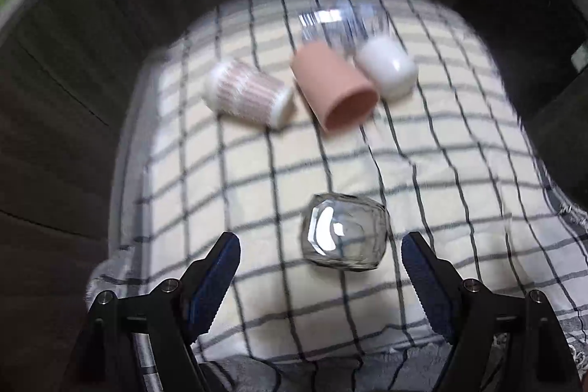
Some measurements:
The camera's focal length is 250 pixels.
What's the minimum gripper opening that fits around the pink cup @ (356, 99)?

6cm

